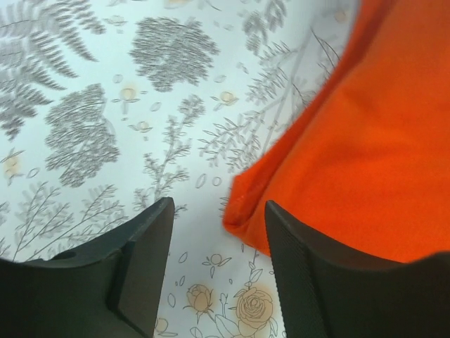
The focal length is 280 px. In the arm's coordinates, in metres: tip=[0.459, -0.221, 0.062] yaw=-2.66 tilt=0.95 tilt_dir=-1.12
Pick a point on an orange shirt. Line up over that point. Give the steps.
Orange shirt: pixel (358, 169)
Spot straight below the gripper: (215, 201)
Offset right in the picture ~ 0.097 m
Offset up in the picture ~ 0.023 m
Picture right, in the arm's axes = (cos(yaw), sin(yaw)) = (cos(-2.66), sin(-2.66)) = (-0.886, -0.463)
Picture up, in the arm's axes = (-sin(yaw), cos(yaw)) = (0.463, -0.886)
Move = offset right * picture right + offset up * picture up = 0.097 * (-0.886, -0.463) + 0.023 * (0.463, -0.886) = (-0.075, -0.065) m
New position = tip + move = (0.459, -0.221) + (-0.075, -0.065) = (0.384, -0.286) m
Length of the move = sqrt((-0.075)**2 + (-0.065)**2) = 0.099 m
Lined up to begin with (within 0.02 m)? 0.099 >= 0.02, so no
